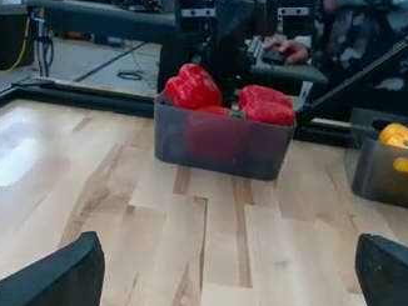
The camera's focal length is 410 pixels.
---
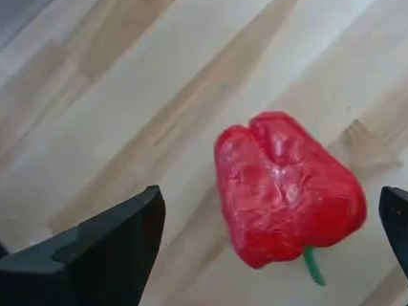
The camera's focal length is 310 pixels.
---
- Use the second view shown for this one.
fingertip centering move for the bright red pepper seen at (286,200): Right: 7 mm / down: 9 mm
